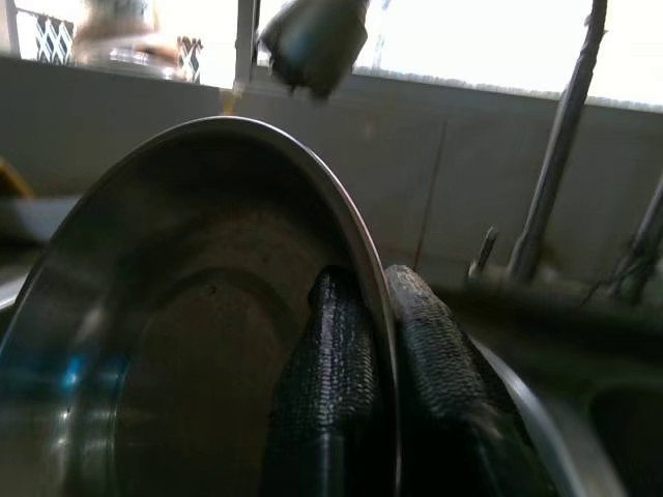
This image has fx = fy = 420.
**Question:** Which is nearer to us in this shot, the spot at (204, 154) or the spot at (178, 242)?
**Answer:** spot at (204, 154)

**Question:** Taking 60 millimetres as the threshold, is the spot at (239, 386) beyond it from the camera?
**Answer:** yes

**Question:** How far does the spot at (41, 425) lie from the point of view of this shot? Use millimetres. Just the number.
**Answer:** 158

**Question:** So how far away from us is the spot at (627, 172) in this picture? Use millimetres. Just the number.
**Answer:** 379

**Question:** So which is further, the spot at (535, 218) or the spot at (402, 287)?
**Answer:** spot at (535, 218)

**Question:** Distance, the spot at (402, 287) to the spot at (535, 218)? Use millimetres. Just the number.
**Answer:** 281

